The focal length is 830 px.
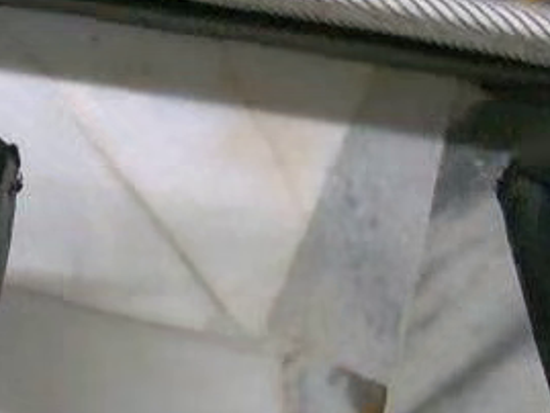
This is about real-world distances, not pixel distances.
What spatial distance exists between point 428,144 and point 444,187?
39mm

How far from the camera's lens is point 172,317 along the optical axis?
66.1cm

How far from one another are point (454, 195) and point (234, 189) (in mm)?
185

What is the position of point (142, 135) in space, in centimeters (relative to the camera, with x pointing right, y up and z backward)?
(-10.4, 5.4, -63.0)

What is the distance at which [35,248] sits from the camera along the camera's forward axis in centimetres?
62.7

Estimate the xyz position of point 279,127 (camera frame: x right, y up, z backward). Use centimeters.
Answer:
(0.1, 6.2, -65.4)

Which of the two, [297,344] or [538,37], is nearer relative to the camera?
[538,37]

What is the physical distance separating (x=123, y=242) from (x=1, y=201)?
1.826 feet

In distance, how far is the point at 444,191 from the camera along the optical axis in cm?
69.6

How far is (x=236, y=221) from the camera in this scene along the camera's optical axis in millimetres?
659

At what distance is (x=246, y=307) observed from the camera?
674mm

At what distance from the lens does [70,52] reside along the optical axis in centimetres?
60.7

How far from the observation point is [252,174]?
2.150ft

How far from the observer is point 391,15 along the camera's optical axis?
0.986 ft

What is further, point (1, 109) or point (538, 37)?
point (1, 109)

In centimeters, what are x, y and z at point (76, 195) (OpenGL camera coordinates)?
(-15.4, 0.8, -62.6)

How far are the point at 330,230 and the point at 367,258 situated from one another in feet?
0.131

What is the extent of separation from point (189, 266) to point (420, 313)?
199mm

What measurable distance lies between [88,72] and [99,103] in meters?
0.025

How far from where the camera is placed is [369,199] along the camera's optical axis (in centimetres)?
68.2
